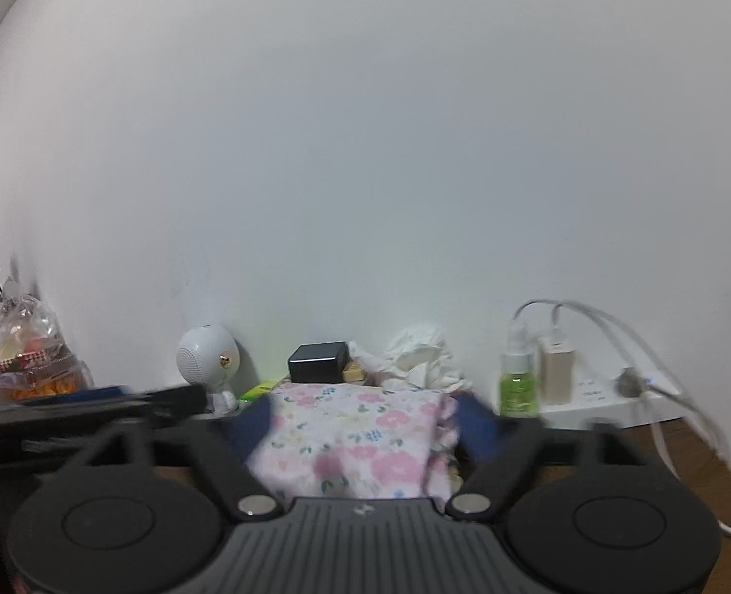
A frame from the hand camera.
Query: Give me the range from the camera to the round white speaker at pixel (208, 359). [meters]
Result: Looks like 0.405m.
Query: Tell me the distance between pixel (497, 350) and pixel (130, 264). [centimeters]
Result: About 53.6cm, straight-line.
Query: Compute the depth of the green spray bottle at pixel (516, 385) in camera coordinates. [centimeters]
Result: That's 27.9cm.
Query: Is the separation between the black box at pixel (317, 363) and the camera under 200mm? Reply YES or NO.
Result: NO
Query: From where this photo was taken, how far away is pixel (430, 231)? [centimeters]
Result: That's 36.0cm.
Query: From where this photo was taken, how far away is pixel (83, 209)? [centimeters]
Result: 50.8cm, roughly.
